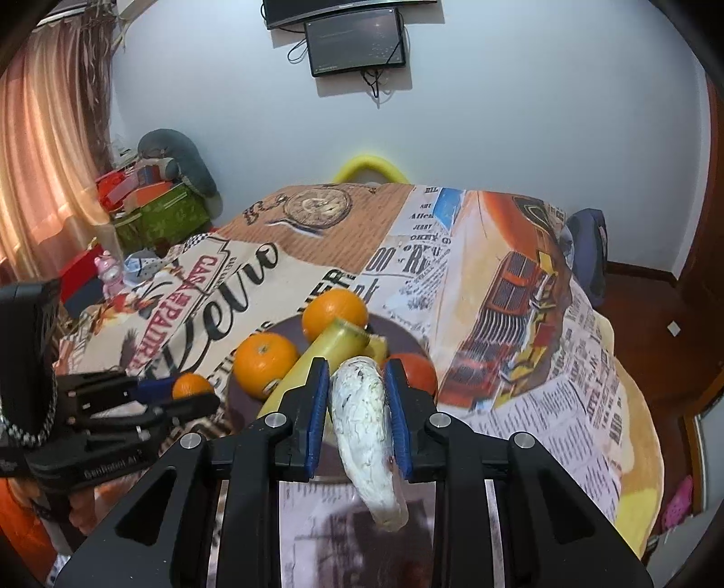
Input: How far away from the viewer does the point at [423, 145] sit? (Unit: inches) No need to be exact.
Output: 42 in or so.
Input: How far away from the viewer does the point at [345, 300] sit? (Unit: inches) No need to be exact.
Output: 10 in or so.
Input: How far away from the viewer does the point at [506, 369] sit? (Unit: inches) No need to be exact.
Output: 9 in or so.
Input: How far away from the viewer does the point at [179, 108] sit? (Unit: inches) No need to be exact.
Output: 43 in or so.
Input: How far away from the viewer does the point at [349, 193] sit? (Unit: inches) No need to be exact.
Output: 22 in or so.
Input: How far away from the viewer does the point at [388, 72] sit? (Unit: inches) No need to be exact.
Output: 34 in or so.
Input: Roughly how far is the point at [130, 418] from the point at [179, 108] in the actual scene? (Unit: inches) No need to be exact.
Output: Roughly 69 in.
